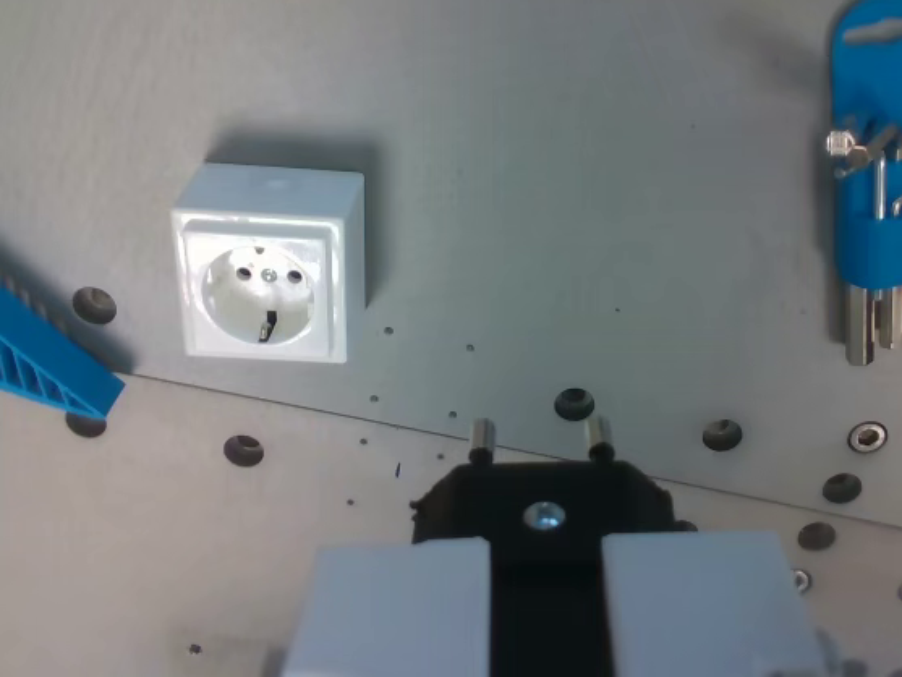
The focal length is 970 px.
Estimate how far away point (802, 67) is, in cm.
37.1
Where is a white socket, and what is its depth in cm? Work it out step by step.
Pixel: (268, 238)
Opposite edges: (263, 357), (272, 168)
Size in pixels = √((272 − 263)² + (357 − 168)²) = 189 px
True size ≈ 7.3 cm
Depth = focal length × true size / size in pixels = 970 × 7.3 / 189 = 37.5 cm
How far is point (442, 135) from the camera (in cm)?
38.0
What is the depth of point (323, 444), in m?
0.45
